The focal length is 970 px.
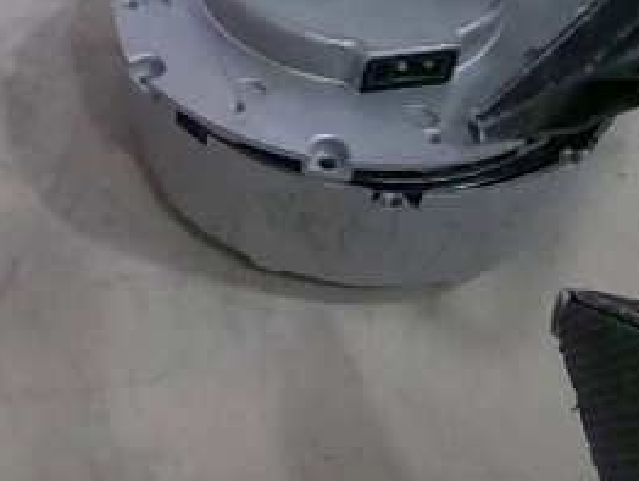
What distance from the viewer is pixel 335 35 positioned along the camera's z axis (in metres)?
0.153

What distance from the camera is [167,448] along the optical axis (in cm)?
14.7

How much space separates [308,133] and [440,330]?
0.045 metres

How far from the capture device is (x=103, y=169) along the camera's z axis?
0.182 m

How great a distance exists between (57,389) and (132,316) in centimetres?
1.9

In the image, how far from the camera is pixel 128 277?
0.167m

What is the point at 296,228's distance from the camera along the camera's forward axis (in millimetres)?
157

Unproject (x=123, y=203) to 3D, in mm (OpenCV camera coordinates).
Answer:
(-37, -7, 178)

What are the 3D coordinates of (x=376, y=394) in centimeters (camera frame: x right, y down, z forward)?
(0.9, 2.5, 16.1)

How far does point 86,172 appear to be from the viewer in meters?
0.181

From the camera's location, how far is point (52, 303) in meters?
0.161

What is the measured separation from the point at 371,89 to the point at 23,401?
0.075 metres

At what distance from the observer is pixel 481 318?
175 millimetres

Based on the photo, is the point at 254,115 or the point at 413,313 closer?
the point at 254,115

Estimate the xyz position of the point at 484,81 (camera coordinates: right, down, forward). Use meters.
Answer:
(0.026, -0.025, 0.162)

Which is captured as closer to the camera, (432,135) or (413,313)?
(432,135)

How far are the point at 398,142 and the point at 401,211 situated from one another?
0.41 inches

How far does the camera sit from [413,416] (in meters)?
0.159

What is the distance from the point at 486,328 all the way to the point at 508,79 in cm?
4.3

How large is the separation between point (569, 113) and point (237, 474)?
72 mm
